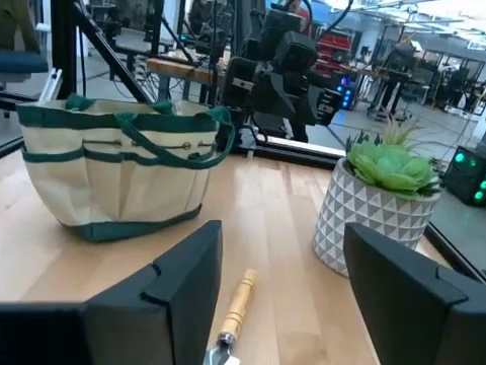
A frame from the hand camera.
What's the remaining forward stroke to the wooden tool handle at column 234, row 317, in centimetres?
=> 14.5 centimetres or so.
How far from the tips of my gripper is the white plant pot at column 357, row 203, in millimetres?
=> My estimate: 295 millimetres.
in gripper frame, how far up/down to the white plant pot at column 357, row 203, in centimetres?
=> The gripper's vertical error to the white plant pot at column 357, row 203, expressed in its own frame, is 10.2 centimetres down.
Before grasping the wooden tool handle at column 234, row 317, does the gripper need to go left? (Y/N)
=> Y
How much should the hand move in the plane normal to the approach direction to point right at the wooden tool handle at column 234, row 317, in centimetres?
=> It's 3.2 centimetres left and 16.9 centimetres down in the gripper's frame.
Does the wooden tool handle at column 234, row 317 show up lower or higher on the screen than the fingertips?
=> The wooden tool handle at column 234, row 317 is lower in the camera image.
